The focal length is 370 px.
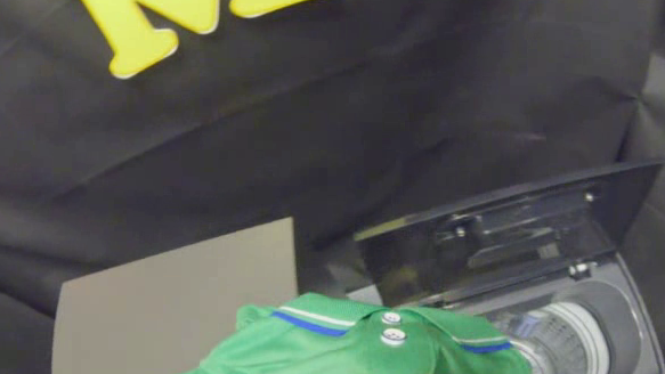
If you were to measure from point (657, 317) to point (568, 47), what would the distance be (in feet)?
2.79

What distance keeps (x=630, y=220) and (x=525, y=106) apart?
18.16 inches

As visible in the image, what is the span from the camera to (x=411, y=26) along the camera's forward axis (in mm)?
567

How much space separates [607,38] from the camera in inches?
20.05

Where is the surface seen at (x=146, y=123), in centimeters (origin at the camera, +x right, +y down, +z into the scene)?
(-34.3, -14.1, 59.6)

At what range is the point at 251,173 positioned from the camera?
78.4 cm

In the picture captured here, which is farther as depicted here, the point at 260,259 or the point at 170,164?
the point at 170,164

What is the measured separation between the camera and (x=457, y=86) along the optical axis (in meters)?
0.69

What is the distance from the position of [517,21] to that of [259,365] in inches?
28.61

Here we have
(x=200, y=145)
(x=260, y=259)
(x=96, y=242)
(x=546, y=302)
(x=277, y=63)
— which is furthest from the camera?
(x=96, y=242)

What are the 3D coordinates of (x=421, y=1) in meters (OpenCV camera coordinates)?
(0.124, -0.359, 0.524)

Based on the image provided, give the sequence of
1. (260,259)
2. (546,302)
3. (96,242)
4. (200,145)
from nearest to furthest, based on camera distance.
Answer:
1. (260,259)
2. (546,302)
3. (200,145)
4. (96,242)

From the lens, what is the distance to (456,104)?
0.74 metres

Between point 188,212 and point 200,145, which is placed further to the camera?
point 188,212

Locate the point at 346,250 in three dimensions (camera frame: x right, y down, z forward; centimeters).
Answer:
(3.9, 21.7, 109.3)

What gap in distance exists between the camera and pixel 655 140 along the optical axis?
560 millimetres

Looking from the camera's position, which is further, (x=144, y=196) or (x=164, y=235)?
(x=164, y=235)

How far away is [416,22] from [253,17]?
0.884 feet

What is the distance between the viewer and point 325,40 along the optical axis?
55.7 centimetres

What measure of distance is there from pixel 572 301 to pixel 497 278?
0.533 ft

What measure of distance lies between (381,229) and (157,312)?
0.25m

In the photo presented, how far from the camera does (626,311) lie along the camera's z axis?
37.7cm

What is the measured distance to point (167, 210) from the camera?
2.626 feet
